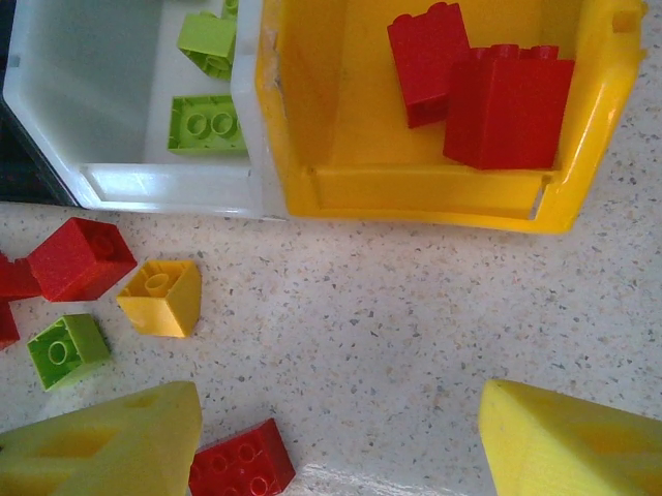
Point column 562, row 308 appears at a camera distance of 186 millimetres.
Along the camera's viewing axis, point column 206, row 333 is 230 millimetres out.
Given point column 581, row 136 and point column 174, row 110, the farther one from the lens is point column 174, row 110.
The estimated depth of point column 595, row 192 from the camera is 186 millimetres.
Between point column 562, row 308 and point column 581, row 136, the distance is 86 millimetres.
